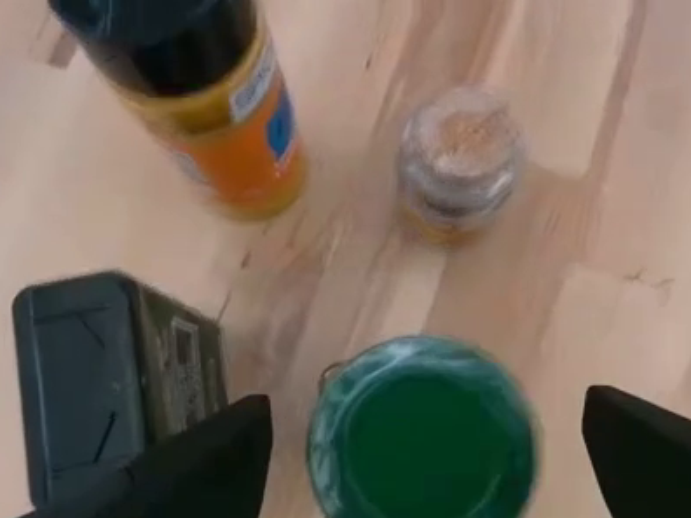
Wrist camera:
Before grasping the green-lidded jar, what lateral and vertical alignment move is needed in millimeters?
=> left: 1, down: 8
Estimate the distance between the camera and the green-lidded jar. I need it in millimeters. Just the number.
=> 111
